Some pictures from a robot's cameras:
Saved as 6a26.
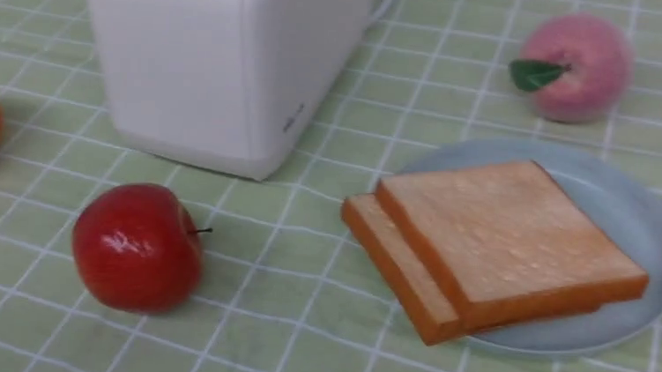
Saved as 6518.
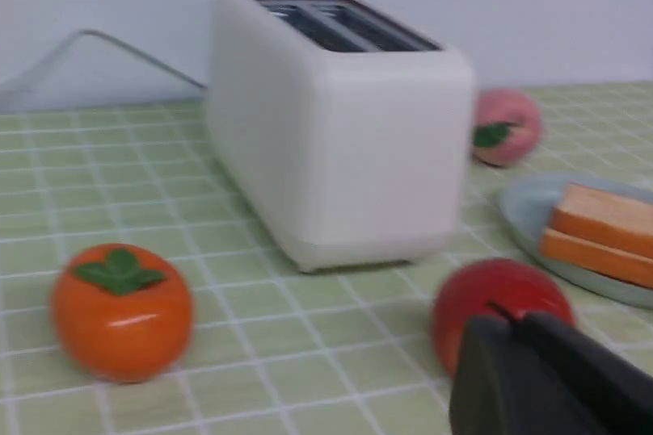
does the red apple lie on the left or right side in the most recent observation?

right

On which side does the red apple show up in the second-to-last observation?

left

